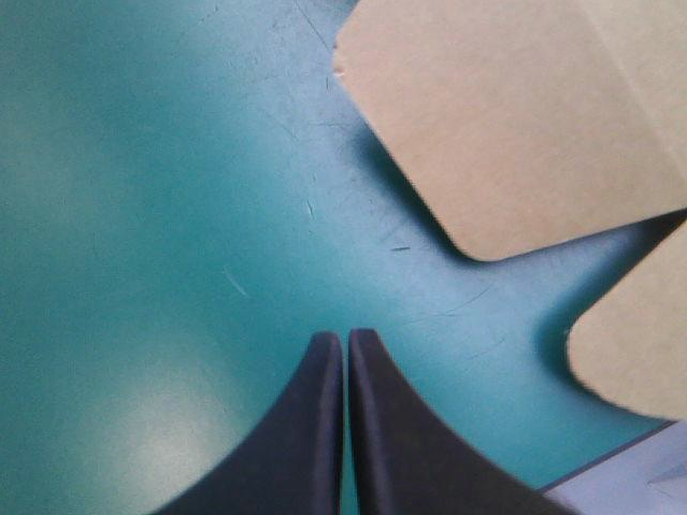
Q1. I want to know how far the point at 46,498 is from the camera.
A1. about 264 mm

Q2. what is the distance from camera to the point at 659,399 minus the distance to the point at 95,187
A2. about -42 mm

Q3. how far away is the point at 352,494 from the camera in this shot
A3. about 256 mm

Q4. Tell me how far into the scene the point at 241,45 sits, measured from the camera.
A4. about 281 mm

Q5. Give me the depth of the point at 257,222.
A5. about 271 mm

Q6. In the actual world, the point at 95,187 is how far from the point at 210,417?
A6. about 133 mm

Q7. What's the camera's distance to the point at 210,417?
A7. about 263 mm

